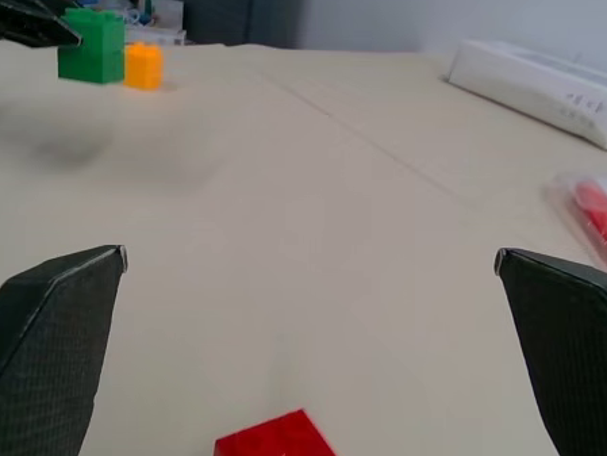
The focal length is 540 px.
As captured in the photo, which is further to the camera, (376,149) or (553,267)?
(376,149)

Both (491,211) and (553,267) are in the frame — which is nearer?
(553,267)

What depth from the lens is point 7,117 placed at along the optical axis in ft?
1.364

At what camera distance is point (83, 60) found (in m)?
0.330

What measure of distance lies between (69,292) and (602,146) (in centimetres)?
68.0

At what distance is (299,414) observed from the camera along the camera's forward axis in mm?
166

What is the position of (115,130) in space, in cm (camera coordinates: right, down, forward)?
(-15.2, -7.9, 42.7)

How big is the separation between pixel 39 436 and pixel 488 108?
2.313 ft

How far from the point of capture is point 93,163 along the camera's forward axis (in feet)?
1.216

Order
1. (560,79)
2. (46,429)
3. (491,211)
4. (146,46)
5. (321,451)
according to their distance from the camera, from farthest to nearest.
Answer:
(560,79)
(146,46)
(491,211)
(321,451)
(46,429)

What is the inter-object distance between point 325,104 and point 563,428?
0.530 metres

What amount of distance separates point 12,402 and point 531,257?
0.080 meters

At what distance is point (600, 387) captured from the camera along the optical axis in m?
0.072

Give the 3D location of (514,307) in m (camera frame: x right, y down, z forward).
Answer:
(0.037, 0.014, 0.096)

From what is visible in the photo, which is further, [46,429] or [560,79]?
[560,79]

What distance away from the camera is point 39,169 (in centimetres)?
34.9

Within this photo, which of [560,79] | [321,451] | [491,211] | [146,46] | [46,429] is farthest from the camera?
[560,79]

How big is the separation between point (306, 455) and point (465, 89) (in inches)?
27.53

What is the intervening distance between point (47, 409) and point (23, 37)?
1.015 ft

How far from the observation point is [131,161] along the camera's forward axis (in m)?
0.384

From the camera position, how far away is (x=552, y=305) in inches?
3.31

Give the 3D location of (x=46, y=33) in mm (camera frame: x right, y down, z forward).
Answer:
(-151, -115, 306)

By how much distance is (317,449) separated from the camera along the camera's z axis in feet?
0.513
